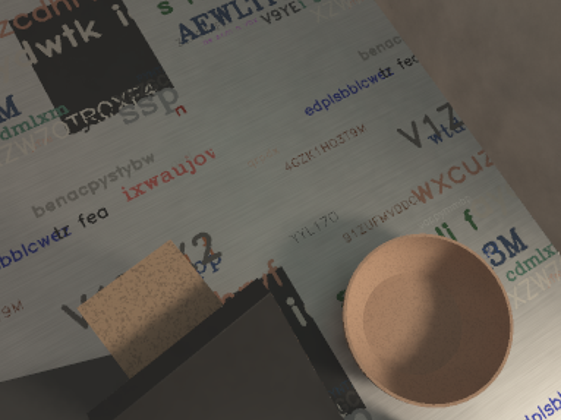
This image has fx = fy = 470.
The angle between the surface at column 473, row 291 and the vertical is 35°.
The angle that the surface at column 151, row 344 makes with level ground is 0°.
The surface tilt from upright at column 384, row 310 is 90°.
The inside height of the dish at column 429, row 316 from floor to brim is 0.045 m.
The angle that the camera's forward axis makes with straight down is 20°.
